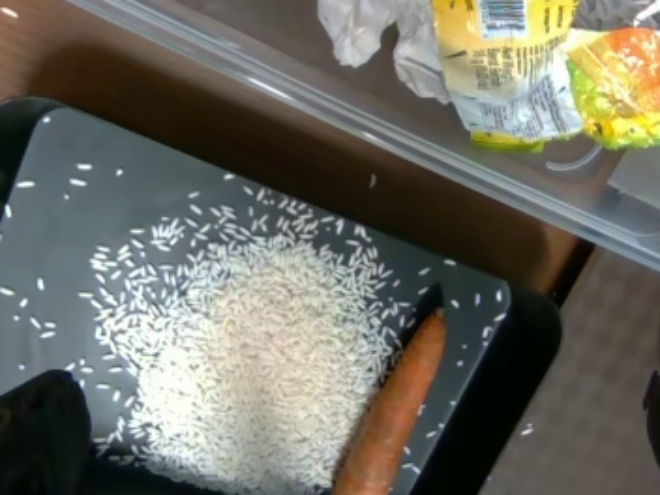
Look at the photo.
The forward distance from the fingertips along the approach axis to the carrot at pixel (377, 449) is 15.0 cm.
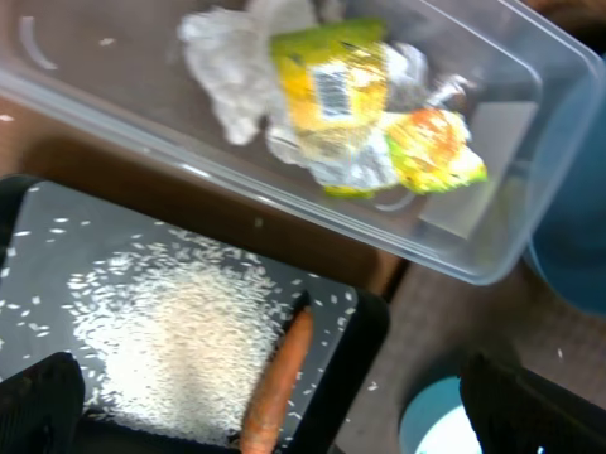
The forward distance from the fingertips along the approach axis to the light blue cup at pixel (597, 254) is 23.0 cm.
